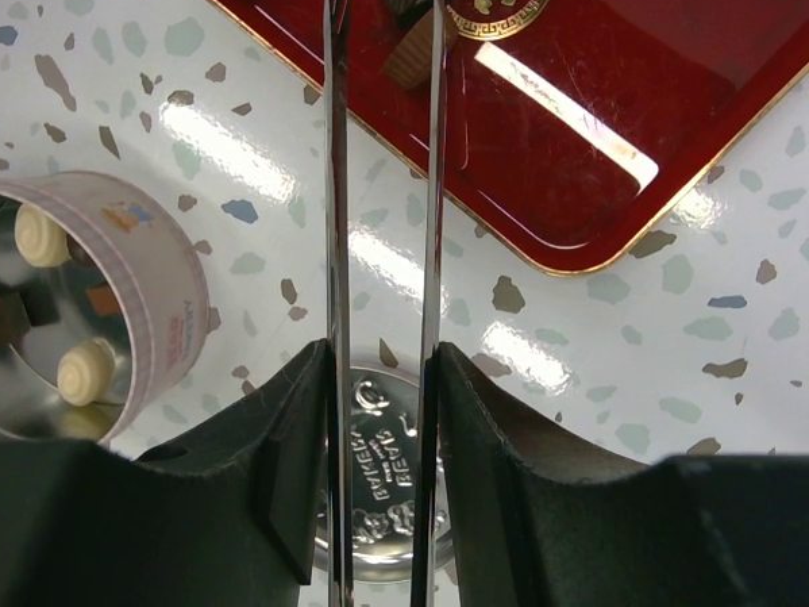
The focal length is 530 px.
> For the small brown chocolate seen at 408,65, the stationary target, which direction must the round tin seen at 0,387 be moved horizontally in the image?
right
> Would moving right or moving left take the gripper away from the tray seen at 609,76?
left
> in the photo, does the small brown chocolate seen at 408,65 have to go down or up to get to the round tin seen at 0,387?
down
> Determine whether a 3 cm forward translation of the gripper moves the fingertips beyond the point level with the round tin seen at 0,387.
no
> To reach the round tin seen at 0,387, which vertical direction in the picture must the tray seen at 609,76 travel?
down
